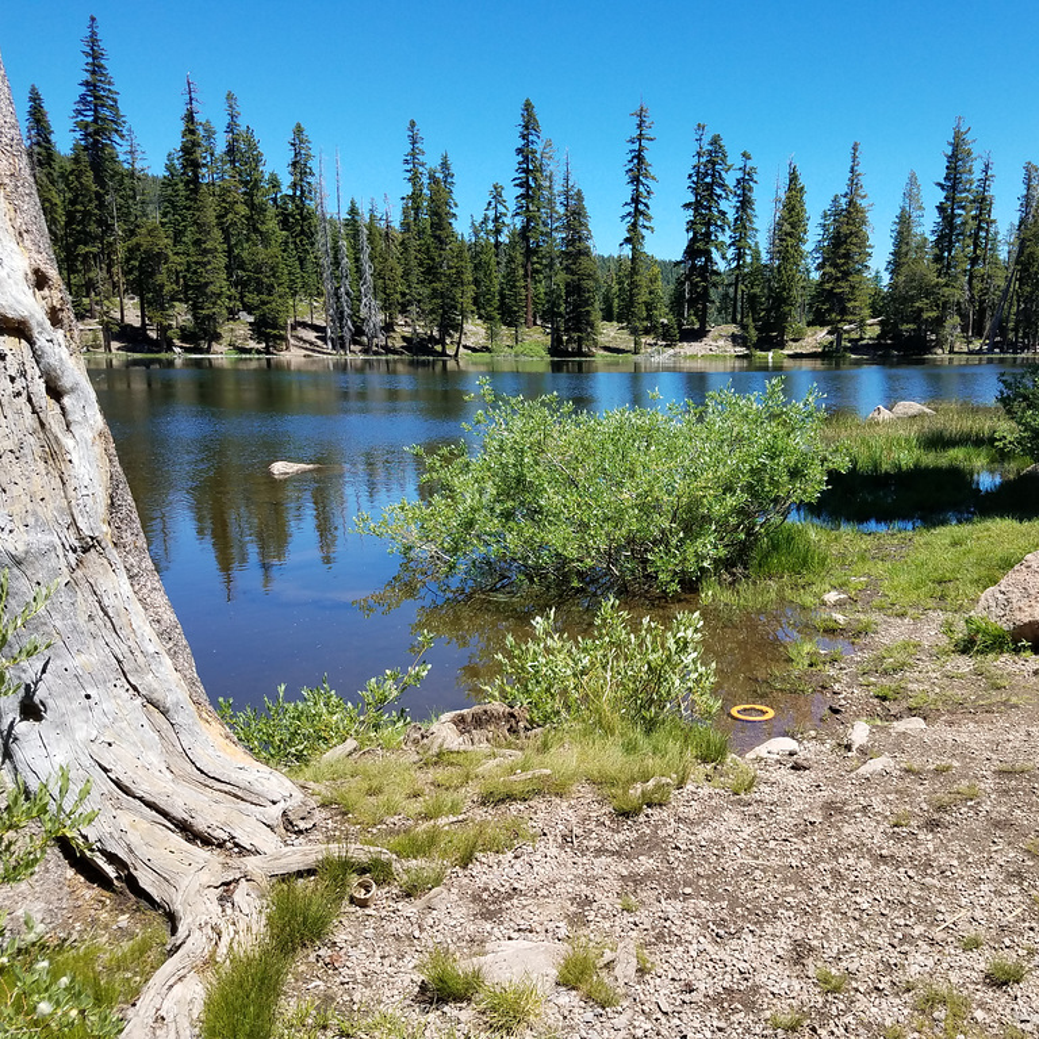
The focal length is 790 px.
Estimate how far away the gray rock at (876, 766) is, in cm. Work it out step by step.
Edge pixels: (853, 773), (893, 761)
True span: about 28.9 cm
Span in the image = sqrt((893 - 853)^2 + (773 - 761)^2) = 42 px
Distance = focal length * true span / span in the image = 790 * 28.9 / 42 = 543.6 cm
